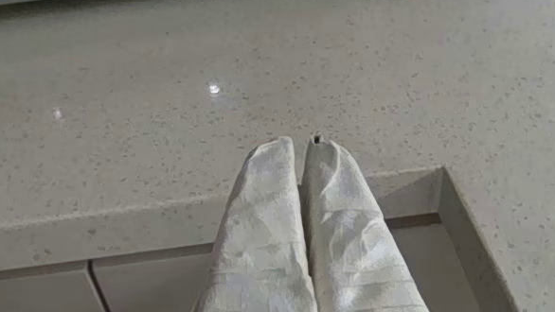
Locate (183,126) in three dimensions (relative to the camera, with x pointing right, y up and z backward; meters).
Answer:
(-0.062, 0.019, -0.395)

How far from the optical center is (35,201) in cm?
34.9

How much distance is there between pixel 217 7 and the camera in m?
0.51

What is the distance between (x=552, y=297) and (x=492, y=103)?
0.472 feet

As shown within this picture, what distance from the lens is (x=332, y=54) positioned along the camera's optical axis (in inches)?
17.46

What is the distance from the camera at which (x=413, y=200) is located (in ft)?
1.16

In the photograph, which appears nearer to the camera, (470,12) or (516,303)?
(516,303)

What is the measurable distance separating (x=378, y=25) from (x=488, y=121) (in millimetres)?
130

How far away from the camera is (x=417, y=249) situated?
366mm

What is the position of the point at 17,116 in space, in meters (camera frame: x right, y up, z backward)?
(-0.180, 0.027, -0.414)

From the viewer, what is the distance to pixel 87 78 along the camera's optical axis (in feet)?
1.46

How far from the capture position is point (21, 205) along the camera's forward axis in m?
0.35

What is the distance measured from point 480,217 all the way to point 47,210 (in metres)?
0.24

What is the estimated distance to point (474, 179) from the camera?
0.34 meters

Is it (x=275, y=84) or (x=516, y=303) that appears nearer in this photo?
(x=516, y=303)

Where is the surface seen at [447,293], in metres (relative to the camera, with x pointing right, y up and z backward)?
(0.097, -0.079, -0.355)

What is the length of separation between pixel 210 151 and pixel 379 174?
0.334 ft

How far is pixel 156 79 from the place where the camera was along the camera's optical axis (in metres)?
0.44

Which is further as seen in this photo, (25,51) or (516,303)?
(25,51)

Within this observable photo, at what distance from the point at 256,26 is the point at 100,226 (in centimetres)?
22.0

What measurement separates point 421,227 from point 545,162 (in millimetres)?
76
